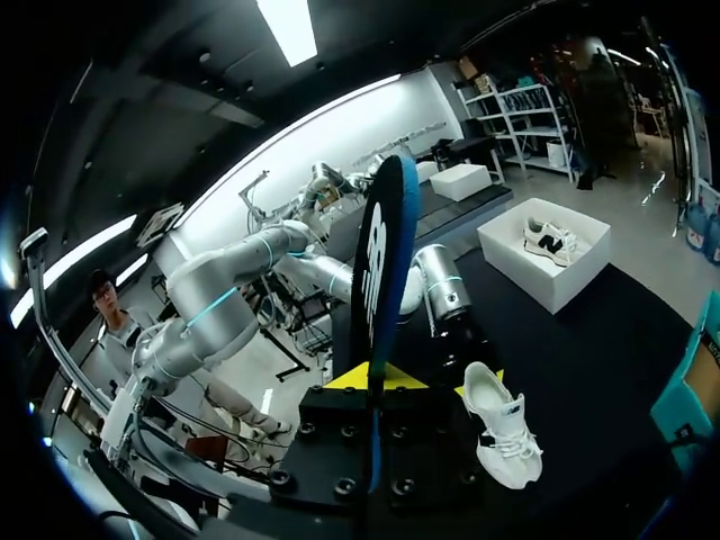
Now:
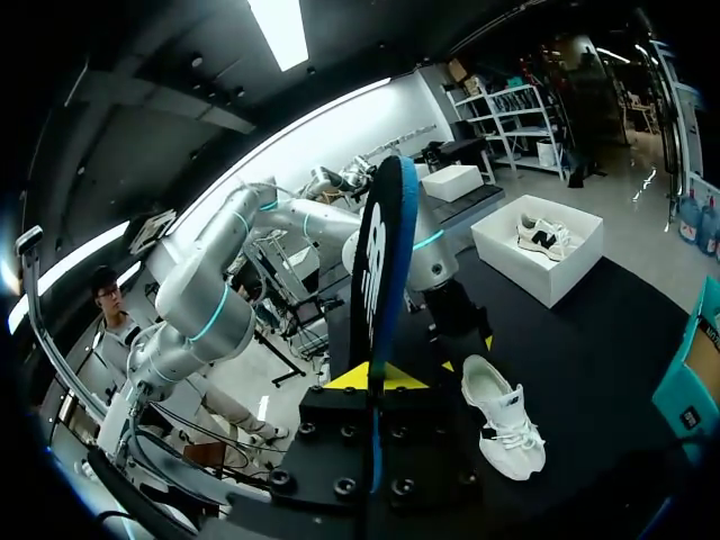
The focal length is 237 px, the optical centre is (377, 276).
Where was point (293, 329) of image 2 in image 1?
[298, 324]
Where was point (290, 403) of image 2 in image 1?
[294, 398]
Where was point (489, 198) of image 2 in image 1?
[498, 199]
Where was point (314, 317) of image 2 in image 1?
[319, 313]
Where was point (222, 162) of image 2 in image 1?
[230, 156]
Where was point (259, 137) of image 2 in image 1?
[268, 132]
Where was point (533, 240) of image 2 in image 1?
[540, 244]
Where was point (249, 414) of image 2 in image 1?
[251, 406]
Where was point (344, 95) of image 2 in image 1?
[354, 90]
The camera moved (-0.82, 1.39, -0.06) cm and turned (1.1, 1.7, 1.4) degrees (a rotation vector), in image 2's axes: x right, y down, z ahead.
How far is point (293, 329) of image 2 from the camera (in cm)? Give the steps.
In image 1: (298, 324)
Lens distortion: small
Without the rotation = (298, 324) rotated by (-1.1, -1.7, -1.4) degrees = (291, 331)
Parallax in x = 291 - 293 = -2 px, too small to triangulate
Estimated depth: about 203.0 cm
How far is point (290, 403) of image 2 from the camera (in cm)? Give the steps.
In image 1: (294, 398)
Lens distortion: too large to triangulate
Estimated depth: about 174.8 cm
